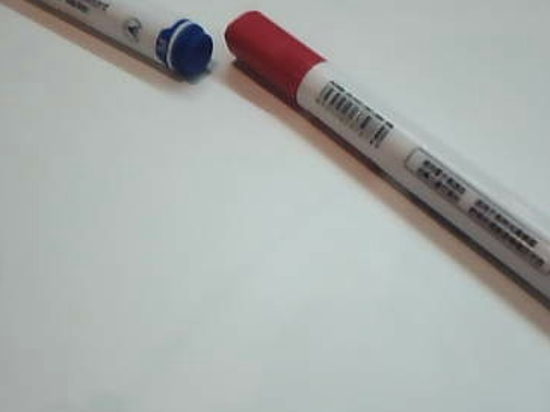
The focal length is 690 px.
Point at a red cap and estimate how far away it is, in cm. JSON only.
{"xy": [259, 43], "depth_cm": 20.4}
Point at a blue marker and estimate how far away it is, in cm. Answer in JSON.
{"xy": [165, 38], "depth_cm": 20.5}
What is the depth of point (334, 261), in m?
0.175
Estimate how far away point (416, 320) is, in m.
0.166
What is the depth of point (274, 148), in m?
0.198
